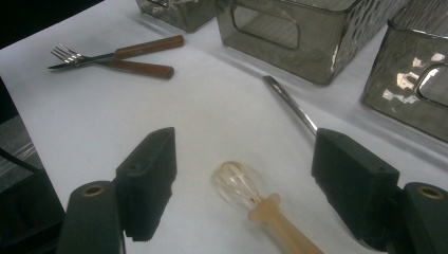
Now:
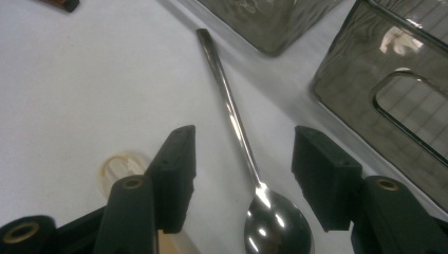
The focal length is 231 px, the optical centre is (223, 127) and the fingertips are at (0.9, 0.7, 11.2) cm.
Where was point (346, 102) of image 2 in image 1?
[395, 104]
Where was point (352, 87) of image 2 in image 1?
[398, 89]
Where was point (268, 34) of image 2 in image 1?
[319, 71]
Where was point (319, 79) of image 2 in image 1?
[367, 94]
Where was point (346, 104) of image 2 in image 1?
[396, 106]
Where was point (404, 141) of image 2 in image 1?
out of view
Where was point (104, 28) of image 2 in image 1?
[194, 85]
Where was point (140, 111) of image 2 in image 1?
[232, 134]
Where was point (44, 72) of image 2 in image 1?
[157, 118]
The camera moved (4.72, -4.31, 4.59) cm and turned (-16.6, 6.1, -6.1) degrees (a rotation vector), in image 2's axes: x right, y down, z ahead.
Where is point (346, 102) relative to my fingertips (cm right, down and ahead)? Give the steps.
In image 1: (395, 104)
Lens distortion: small
With the camera's turn undone = (395, 104) rotated by (16.6, -6.1, 6.1) degrees = (373, 54)
Parallax in y = 54 - 102 = -48 px
Pixels from centre = 54 - 127 = -73 px
Depth = (focal length * move down - pixels from centre * move ahead) / parallax = (231 * (-4.31) - (-73) * 4.59) / (-48) = (-995.61 - (-335.07)) / (-48) = -660.54 / (-48) = 13.8 cm
Right of the camera = (x - centre x) * depth / focal length = (346 - 223) * 13.8 / 231 = 7.3 cm
Down from the camera = (y - centre y) * depth / focal length = (102 - 127) * 13.8 / 231 = -1.5 cm
Offset = (right, down, depth) - fingertips = (7.3, -1.5, 13.8) - (0.9, 0.7, 11.2) = (6.4, -2.2, 2.6) cm
If I closed now, would that point be between the fingertips? no
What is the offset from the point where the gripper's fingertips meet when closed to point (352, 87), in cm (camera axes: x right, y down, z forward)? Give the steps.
In image 1: (398, 89)
Lens distortion: small
With the camera's turn undone = (398, 89) rotated by (16.6, -6.1, 6.1) degrees = (380, 39)
Parallax in y = 39 - 87 = -48 px
Pixels from centre = 39 - 127 = -88 px
Depth = (focal length * move down - pixels from centre * move ahead) / parallax = (231 * (-4.31) - (-88) * 4.59) / (-48) = (-995.61 - (-403.92)) / (-48) = -591.69 / (-48) = 12.3 cm
Right of the camera = (x - centre x) * depth / focal length = (352 - 223) * 12.3 / 231 = 6.9 cm
Down from the camera = (y - centre y) * depth / focal length = (87 - 127) * 12.3 / 231 = -2.1 cm
Offset = (right, down, depth) - fingertips = (6.9, -2.1, 12.3) - (0.9, 0.7, 11.2) = (6.0, -2.8, 1.1) cm
If I closed now, would that point be between the fingertips? no
